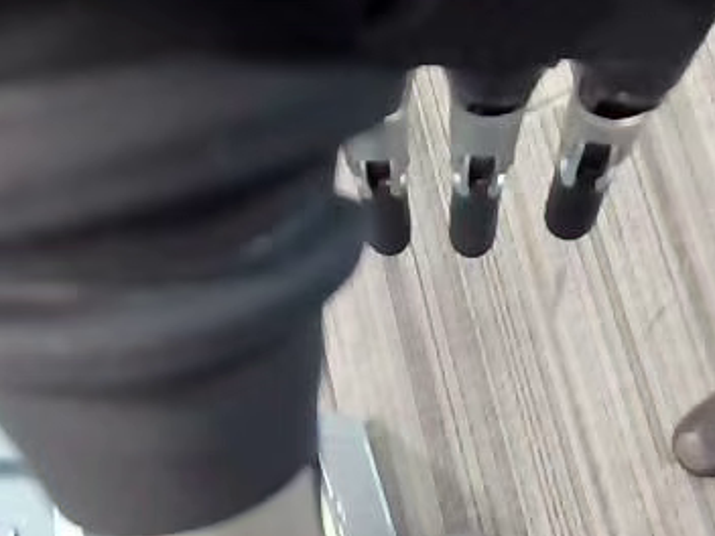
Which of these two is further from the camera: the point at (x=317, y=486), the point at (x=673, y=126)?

The point at (x=673, y=126).

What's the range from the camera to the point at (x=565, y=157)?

147 mm.

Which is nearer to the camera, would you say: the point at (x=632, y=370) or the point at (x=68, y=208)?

The point at (x=68, y=208).

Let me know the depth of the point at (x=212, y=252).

50 mm.

